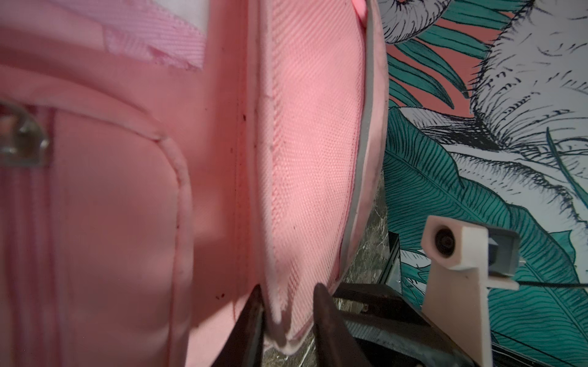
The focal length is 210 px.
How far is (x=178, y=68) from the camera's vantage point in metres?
0.067

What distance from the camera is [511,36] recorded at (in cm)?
37.2

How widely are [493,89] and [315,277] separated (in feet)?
1.762

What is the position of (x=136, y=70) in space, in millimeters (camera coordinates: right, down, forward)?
(-45, -29, 61)

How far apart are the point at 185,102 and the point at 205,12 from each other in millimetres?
28

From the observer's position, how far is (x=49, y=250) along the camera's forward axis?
0.178 feet

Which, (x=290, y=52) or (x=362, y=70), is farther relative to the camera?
(x=362, y=70)

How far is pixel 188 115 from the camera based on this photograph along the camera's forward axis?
7.2cm

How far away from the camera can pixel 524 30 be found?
36.1cm

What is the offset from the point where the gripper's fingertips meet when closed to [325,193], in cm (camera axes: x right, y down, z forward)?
(2.1, -4.3, 1.7)

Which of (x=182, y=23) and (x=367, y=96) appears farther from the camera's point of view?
(x=367, y=96)

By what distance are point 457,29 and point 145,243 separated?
0.597 meters

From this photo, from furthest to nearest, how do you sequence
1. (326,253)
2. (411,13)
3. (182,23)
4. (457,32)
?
1. (411,13)
2. (457,32)
3. (326,253)
4. (182,23)

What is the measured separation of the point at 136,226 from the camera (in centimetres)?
6.6

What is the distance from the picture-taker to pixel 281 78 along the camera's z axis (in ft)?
0.233

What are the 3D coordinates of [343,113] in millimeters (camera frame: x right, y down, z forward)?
(30, -33, 113)

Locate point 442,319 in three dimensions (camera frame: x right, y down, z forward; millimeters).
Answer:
(117, 101, 156)

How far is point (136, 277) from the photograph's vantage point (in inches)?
2.70

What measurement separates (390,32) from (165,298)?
612 mm

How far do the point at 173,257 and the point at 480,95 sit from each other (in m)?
0.588

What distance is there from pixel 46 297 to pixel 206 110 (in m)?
0.067

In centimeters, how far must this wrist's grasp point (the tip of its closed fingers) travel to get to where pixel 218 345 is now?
4.9

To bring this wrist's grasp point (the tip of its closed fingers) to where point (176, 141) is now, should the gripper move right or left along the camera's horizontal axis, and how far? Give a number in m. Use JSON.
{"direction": "left", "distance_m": 0.038}

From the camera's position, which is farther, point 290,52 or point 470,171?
point 470,171

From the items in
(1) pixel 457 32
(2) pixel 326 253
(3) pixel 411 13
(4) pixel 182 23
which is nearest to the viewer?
(4) pixel 182 23

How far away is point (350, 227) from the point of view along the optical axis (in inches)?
5.82

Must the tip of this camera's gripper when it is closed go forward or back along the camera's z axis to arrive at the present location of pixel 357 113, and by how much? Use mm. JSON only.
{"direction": "forward", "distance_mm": 35}
